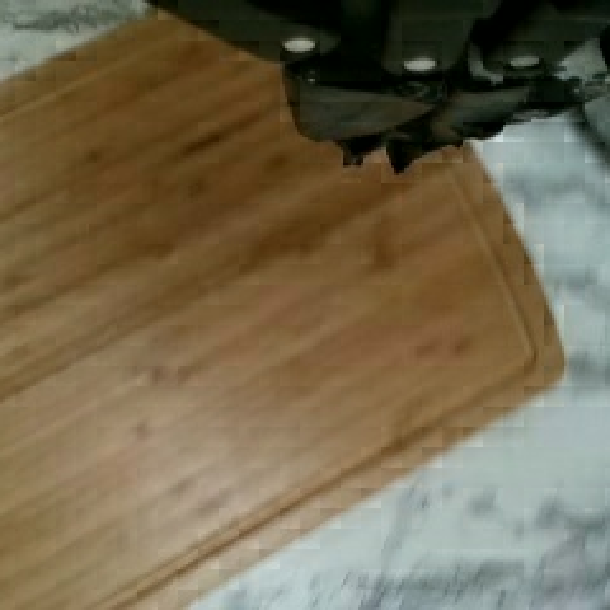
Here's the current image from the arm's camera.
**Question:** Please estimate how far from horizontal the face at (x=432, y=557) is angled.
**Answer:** 0 deg.

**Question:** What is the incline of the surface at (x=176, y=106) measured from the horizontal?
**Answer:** 1 deg.

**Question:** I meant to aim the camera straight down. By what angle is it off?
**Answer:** 14 deg.

